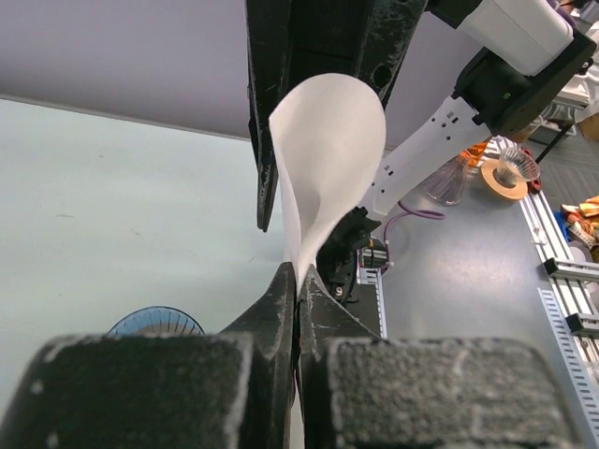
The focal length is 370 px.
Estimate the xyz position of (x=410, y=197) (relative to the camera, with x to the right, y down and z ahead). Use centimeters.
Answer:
(23.3, -6.4, 79.0)

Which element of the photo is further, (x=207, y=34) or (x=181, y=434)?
(x=207, y=34)

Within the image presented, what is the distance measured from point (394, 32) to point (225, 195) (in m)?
0.565

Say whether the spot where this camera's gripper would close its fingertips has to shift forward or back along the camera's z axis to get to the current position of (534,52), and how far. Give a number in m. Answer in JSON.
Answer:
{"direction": "forward", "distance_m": 0.214}

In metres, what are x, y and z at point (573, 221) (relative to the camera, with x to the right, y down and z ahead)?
(1.444, -0.032, 1.932)

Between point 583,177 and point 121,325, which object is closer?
point 121,325

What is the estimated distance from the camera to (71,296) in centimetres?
52.6

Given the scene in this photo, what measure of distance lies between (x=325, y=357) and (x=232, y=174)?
70.4 centimetres

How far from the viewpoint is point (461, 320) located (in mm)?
647

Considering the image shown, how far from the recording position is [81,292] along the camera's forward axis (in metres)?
0.531

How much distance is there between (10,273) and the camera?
1.721 ft

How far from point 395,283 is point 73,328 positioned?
0.511 meters

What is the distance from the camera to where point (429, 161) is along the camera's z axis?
0.484 m

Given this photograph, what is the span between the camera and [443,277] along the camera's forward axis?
69.1cm

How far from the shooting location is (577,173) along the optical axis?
7.996 feet

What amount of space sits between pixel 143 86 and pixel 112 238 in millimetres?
348

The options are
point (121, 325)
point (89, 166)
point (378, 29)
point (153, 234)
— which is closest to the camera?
point (378, 29)

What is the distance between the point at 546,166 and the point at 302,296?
2.840 meters

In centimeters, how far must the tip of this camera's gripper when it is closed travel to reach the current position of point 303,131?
5.5

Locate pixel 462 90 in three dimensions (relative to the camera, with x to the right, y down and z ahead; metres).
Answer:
(0.200, -0.171, 0.453)

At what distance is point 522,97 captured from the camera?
0.408m

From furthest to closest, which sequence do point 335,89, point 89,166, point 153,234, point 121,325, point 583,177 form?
1. point 583,177
2. point 89,166
3. point 153,234
4. point 121,325
5. point 335,89

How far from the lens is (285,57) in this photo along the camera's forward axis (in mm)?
163

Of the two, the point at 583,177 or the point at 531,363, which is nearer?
the point at 531,363

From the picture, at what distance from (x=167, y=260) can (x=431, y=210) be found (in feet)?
1.772

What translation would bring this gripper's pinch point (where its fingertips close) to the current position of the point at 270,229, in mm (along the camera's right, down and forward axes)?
(-56, -13, 517)

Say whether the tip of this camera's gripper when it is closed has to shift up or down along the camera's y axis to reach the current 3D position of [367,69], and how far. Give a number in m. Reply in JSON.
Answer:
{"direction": "up", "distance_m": 0.088}
